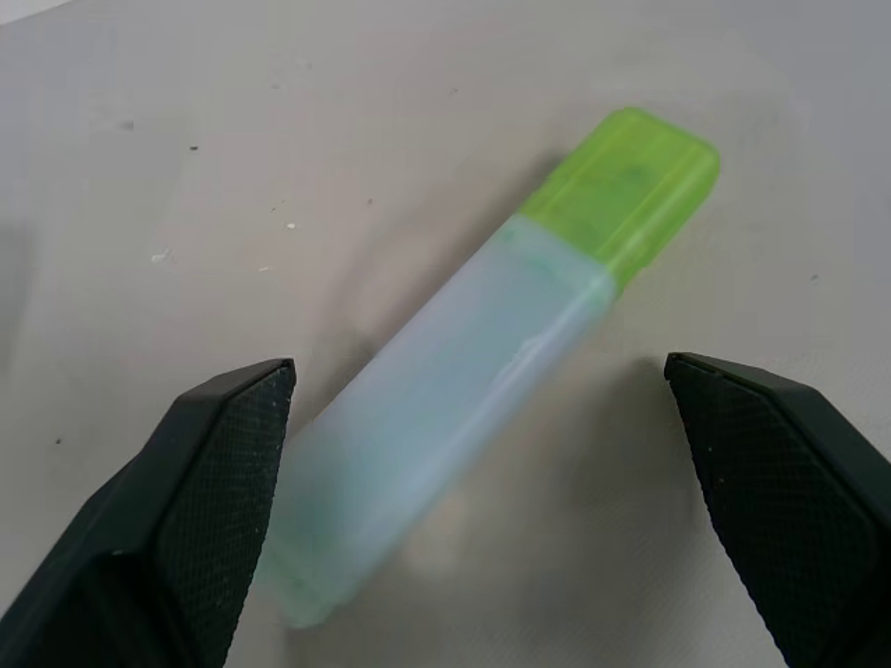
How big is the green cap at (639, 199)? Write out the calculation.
True size ≈ 2.5 cm
Edge pixels: (577, 146), (675, 231)
Size in pixels = √((675 − 577)² + (231 − 146)²) = 130 px
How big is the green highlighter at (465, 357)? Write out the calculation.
True size ≈ 10.9 cm
Edge pixels: (262, 584), (673, 127)
Size in pixels = √((673 − 262)² + (584 − 127)²) = 615 px
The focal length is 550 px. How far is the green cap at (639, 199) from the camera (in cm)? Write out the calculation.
Depth = focal length × true size / size in pixels = 550 × 2.5 / 130 = 10.6 cm
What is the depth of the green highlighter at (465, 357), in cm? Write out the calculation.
Depth = focal length × true size / size in pixels = 550 × 10.9 / 615 = 9.7 cm
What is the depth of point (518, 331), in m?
0.094
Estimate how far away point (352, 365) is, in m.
0.111
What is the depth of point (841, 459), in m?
0.062
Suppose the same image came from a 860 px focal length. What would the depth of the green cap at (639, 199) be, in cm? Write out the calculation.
Depth = focal length × true size / size in pixels = 860 × 2.5 / 130 = 16.5 cm
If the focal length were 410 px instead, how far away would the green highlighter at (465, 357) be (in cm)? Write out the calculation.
Depth = focal length × true size / size in pixels = 410 × 10.9 / 615 = 7.3 cm
